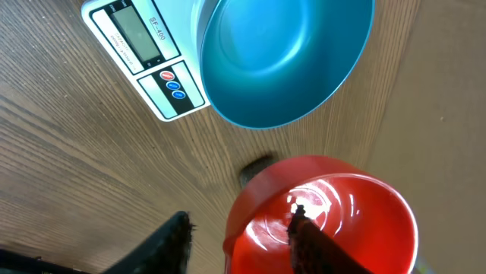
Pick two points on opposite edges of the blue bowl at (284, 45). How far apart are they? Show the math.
Real size ≈ 15.6 cm
Opposite edges: (201, 64), (355, 64)
Size in pixels = 355 - 201 = 154 px
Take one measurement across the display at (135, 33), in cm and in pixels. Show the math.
Real size ≈ 2.0 cm
Opposite edges: (127, 39), (144, 28)
Size in pixels = sqrt((144 - 127)^2 + (39 - 28)^2) = 20 px
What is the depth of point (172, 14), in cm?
22.8
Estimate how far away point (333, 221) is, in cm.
10.7
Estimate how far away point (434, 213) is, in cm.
58.4
